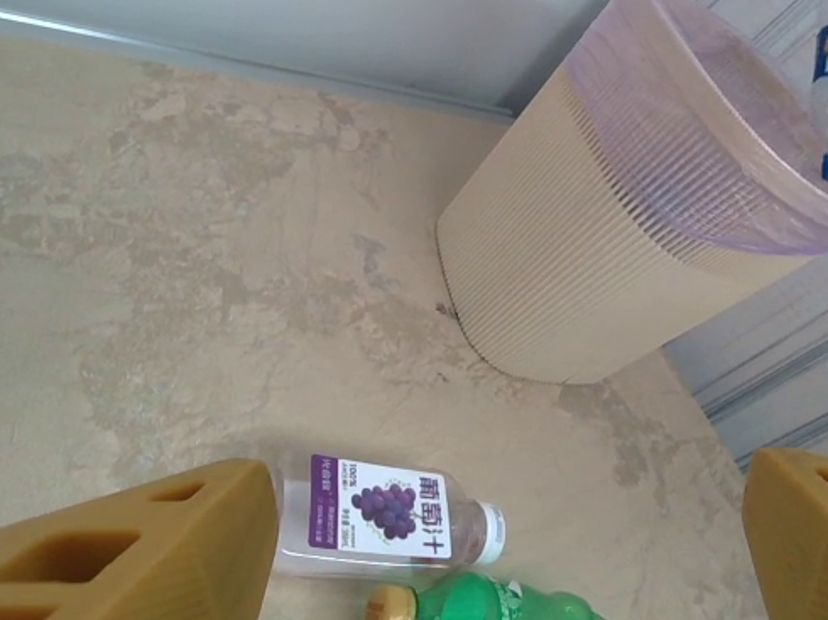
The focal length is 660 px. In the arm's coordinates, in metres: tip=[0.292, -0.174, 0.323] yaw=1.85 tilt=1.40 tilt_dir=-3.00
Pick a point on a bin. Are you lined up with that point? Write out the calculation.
Bin: pixel (607, 245)
Spot straight below the gripper: below the picture
Gap right in the picture: about 0.191 m
Gap up in the picture: about 0.317 m
Picture right, in the arm's axes = (cos(yaw), sin(yaw)) = (cos(1.85), sin(1.85)) = (-0.276, 0.961)
Picture up, in the arm's axes = (-sin(yaw), cos(yaw)) = (-0.961, -0.276)
Move = gap right * picture right + gap up * picture up = 0.191 * (-0.276, 0.961) + 0.317 * (-0.961, -0.276) = (-0.357, 0.096) m
New position = tip + move = (0.292, -0.174) + (-0.357, 0.096) = (-0.065, -0.078) m
Distance to move = sqrt((-0.357)^2 + 0.096^2) = 0.370 m
Lined up (within 0.02 m)? 0.370 >= 0.02, so no
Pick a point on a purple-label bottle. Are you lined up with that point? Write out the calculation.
Purple-label bottle: pixel (387, 516)
Spot straight below the gripper: below the picture
Gap right in the picture: about 0.118 m
Gap up in the picture: about 0.147 m
Picture right, in the arm's axes = (cos(yaw), sin(yaw)) = (cos(1.85), sin(1.85)) = (-0.276, 0.961)
Picture up, in the arm's axes = (-sin(yaw), cos(yaw)) = (-0.961, -0.276)
Move = gap right * picture right + gap up * picture up = 0.118 * (-0.276, 0.961) + 0.147 * (-0.961, -0.276) = (-0.174, 0.073) m
New position = tip + move = (0.292, -0.174) + (-0.174, 0.073) = (0.118, -0.101) m
Distance to move = sqrt((-0.174)^2 + 0.073^2) = 0.189 m
Lined up (within 0.02 m)? 0.189 >= 0.02, so no
